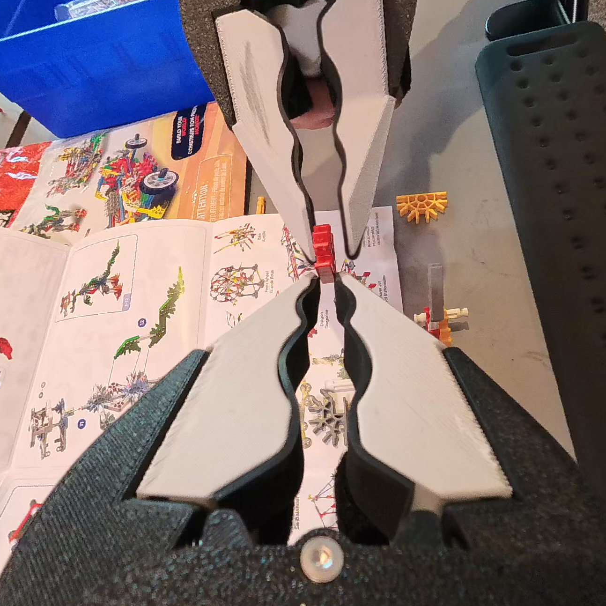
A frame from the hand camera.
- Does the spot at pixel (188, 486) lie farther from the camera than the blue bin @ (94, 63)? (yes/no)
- No
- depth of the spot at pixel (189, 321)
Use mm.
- 283 mm
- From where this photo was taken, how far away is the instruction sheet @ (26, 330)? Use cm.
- 31.6 cm
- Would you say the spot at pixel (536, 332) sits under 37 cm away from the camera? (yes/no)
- Yes
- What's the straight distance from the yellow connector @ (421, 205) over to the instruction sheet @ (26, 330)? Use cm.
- 32.5 cm
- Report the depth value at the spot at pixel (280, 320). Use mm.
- 107 mm
